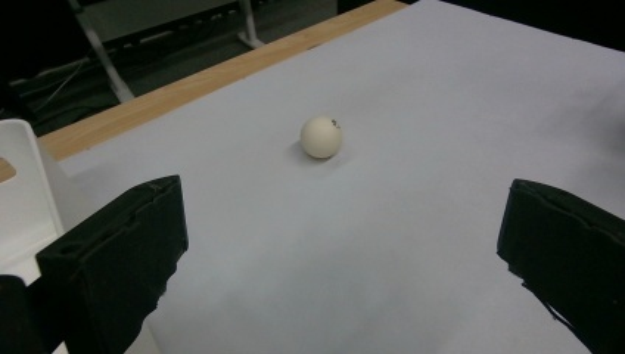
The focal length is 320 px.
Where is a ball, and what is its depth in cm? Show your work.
Pixel: (322, 136)
Edges: (299, 137), (342, 137)
Apparent span = 342 - 299 = 43 px
Actual span ≈ 4.0 cm
Distance from the camera = focal length × actual span / apparent span = 320 × 4.0 / 43 = 29.8 cm
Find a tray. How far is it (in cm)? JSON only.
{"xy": [21, 193], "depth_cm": 24.7}
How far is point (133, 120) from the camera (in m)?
0.41
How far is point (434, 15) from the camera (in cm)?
53.8
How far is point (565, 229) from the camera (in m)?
0.07
